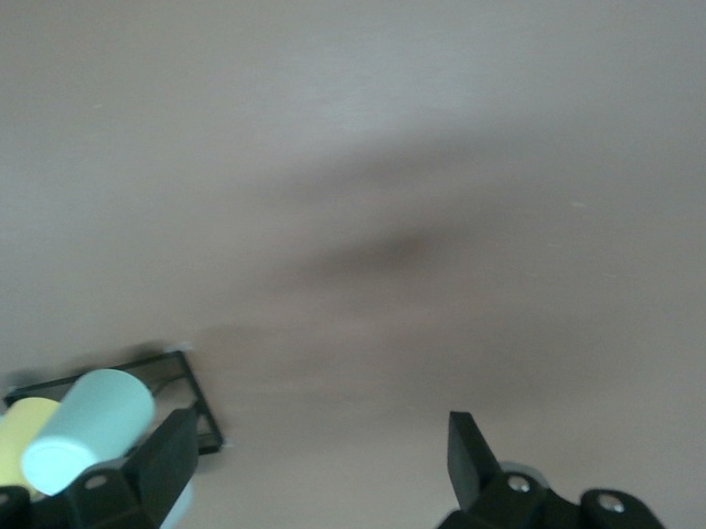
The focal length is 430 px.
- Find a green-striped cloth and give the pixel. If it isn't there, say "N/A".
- N/A
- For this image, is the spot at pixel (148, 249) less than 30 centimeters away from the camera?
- No
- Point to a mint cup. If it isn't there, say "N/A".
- (86, 427)
